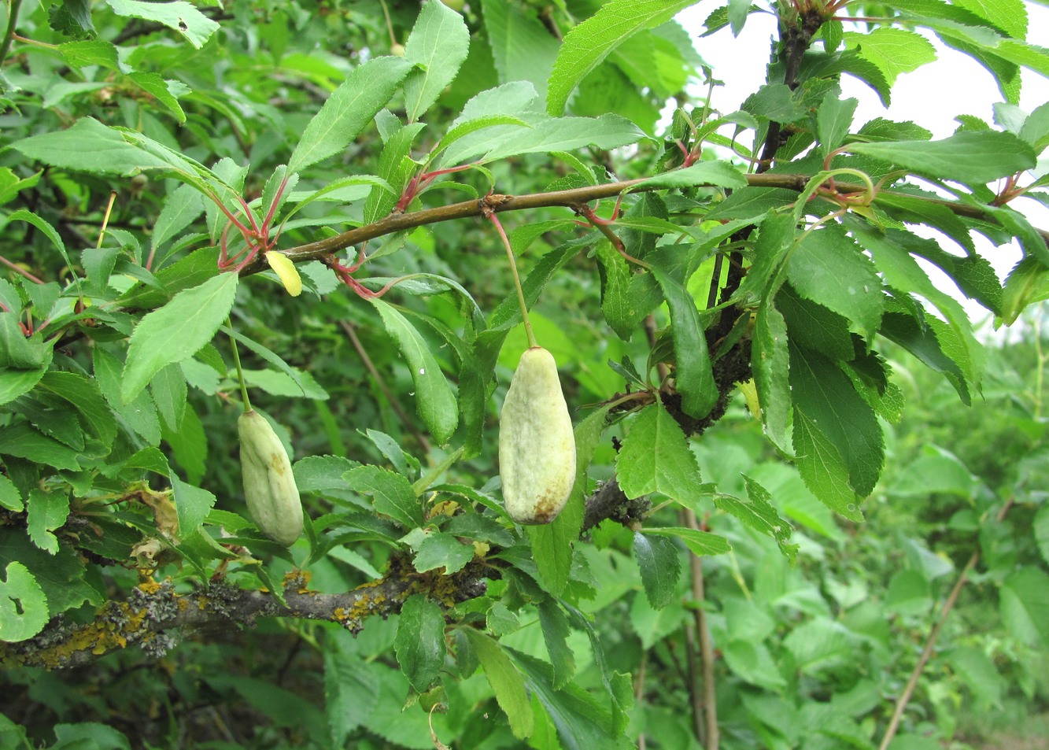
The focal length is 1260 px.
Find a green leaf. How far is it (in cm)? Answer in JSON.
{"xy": [572, 513], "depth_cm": 34.4}
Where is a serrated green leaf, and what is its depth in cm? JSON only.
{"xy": [956, 155], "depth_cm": 29.3}
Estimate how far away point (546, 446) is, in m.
0.31
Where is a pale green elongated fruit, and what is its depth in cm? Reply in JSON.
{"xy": [535, 441], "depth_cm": 31.5}
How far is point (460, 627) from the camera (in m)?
0.38
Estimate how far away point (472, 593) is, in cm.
38.0
